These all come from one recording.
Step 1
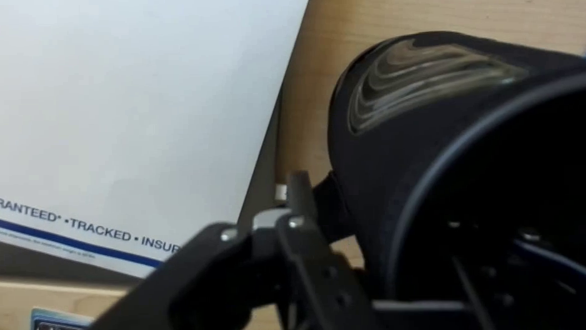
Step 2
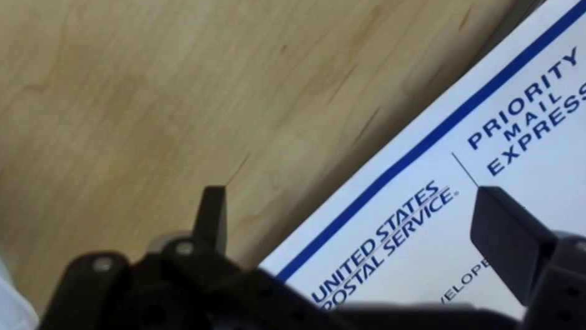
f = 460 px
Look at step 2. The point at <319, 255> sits 22 cm from the camera.
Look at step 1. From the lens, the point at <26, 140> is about 26 cm away.
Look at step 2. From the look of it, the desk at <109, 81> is 17 cm from the camera.
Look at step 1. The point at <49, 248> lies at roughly 28 cm from the camera.
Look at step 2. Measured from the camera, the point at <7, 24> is 15 cm away.
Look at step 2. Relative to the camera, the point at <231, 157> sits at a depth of 20 cm.
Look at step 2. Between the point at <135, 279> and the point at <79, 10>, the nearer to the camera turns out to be the point at <135, 279>.
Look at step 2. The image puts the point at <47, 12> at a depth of 15 cm.
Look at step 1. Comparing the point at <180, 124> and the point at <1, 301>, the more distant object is the point at <1, 301>.
